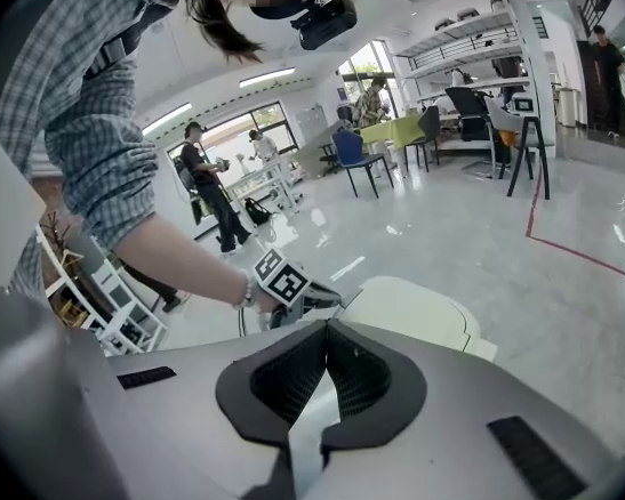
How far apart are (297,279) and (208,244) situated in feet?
12.40

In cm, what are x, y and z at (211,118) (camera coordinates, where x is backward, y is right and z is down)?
(-340.9, -264.8, -330.3)

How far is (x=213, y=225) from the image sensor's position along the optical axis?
14.843ft

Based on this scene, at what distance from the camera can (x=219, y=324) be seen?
3.832 ft

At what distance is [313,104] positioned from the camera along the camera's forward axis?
4092 mm

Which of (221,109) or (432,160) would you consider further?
(221,109)

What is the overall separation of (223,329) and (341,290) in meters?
0.87

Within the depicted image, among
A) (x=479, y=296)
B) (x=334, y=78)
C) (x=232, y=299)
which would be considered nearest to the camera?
(x=232, y=299)

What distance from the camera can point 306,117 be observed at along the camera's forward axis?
13.044 ft

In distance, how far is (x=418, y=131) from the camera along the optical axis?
67.38 inches

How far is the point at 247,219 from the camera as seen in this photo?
8.441 feet

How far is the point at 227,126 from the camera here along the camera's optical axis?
148.23 inches

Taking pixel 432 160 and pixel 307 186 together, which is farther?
pixel 307 186

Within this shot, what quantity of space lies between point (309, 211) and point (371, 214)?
40.04 inches

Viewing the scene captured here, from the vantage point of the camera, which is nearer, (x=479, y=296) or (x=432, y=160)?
(x=479, y=296)

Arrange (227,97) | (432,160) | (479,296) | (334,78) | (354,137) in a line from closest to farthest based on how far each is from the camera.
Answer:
(479,296), (354,137), (432,160), (227,97), (334,78)

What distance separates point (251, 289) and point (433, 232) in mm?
1182

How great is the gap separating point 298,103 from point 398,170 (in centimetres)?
378.8

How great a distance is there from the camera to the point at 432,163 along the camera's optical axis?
2023 mm

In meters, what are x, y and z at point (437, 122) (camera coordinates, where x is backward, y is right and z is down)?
(-1.480, 1.509, -1.554)

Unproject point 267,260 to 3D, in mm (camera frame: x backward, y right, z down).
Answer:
(-305, -79, 20)

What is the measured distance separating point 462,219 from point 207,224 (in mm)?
5339

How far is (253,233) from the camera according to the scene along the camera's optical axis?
8.563ft
